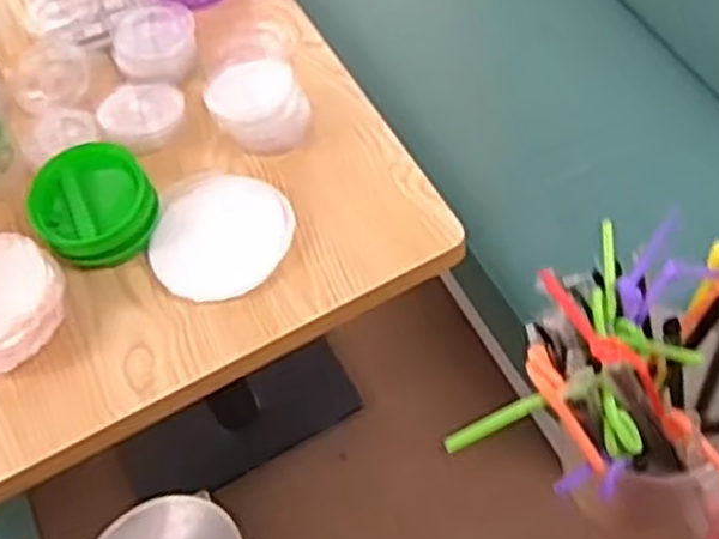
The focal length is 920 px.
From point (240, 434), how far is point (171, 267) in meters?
0.688

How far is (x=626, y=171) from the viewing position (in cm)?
133.7

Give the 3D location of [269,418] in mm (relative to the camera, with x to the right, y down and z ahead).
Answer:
(-156, 260, 1666)

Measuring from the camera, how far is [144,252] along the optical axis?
1019 mm

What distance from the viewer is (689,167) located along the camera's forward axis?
130.2 cm

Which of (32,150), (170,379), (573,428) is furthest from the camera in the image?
(32,150)

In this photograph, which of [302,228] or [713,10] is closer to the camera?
[302,228]

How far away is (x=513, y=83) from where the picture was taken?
1.472m

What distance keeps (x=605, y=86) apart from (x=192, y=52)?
0.621 metres

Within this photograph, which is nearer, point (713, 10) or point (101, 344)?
point (101, 344)

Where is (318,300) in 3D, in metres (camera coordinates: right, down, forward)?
(-0.042, 0.031, 0.978)

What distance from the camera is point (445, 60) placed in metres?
1.553

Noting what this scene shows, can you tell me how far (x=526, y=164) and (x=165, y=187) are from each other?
1.935 feet

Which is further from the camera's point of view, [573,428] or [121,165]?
[121,165]

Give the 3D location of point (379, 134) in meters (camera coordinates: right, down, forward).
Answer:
(0.024, -0.159, 1.086)

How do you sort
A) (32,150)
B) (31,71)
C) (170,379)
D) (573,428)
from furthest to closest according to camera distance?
(31,71) → (32,150) → (170,379) → (573,428)

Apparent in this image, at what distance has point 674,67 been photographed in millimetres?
1351

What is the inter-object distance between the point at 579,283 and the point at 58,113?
0.793 metres

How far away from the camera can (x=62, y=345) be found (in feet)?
3.194

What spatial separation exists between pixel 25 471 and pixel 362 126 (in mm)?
509

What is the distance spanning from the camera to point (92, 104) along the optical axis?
1147 mm

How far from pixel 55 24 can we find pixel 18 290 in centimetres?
41.8

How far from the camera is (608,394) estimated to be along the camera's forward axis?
0.484 meters
